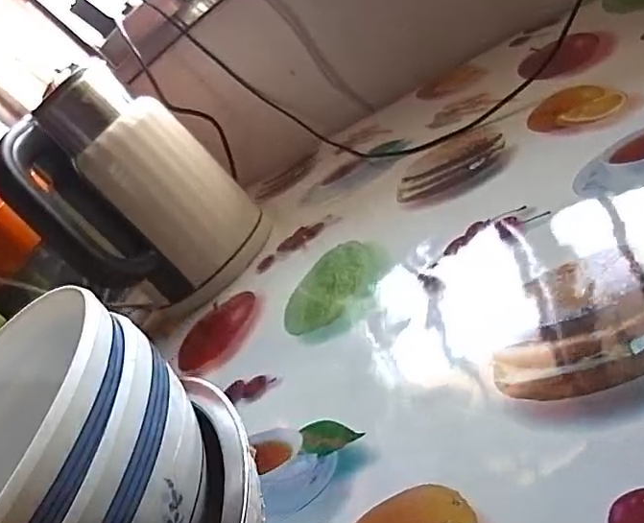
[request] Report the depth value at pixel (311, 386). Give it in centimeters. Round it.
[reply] approx. 33 centimeters
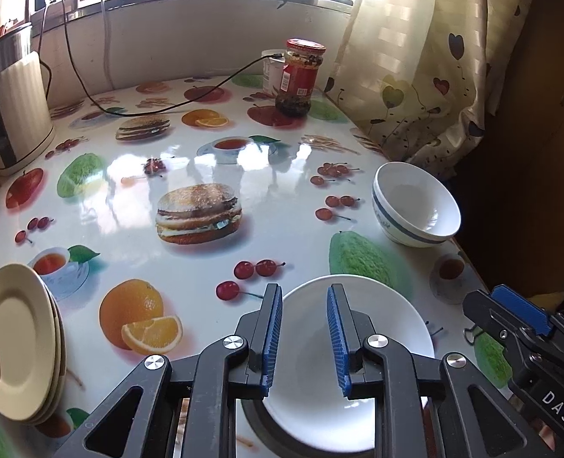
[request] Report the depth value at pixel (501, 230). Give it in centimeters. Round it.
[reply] approx. 70 centimeters
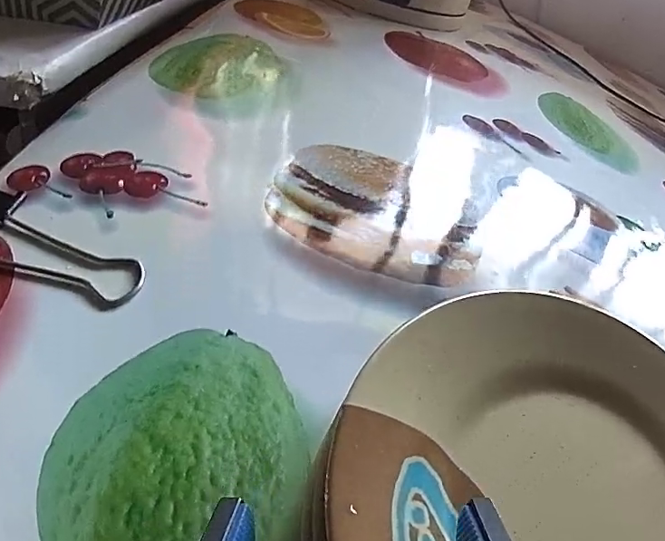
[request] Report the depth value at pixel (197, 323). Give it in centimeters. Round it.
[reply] approx. 17 centimeters
